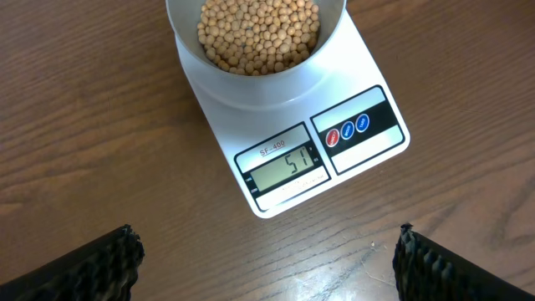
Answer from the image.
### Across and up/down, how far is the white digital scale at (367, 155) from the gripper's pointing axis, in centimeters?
right: 8.4 cm and down: 3.3 cm

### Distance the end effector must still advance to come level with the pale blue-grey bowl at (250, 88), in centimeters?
13.6 cm

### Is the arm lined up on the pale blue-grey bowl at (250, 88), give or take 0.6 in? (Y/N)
N

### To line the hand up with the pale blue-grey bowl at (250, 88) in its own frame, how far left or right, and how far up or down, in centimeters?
left: 1.5 cm and up: 2.4 cm

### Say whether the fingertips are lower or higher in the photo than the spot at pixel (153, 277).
higher

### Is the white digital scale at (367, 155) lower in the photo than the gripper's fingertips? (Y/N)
N

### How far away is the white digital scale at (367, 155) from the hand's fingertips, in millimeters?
165 mm

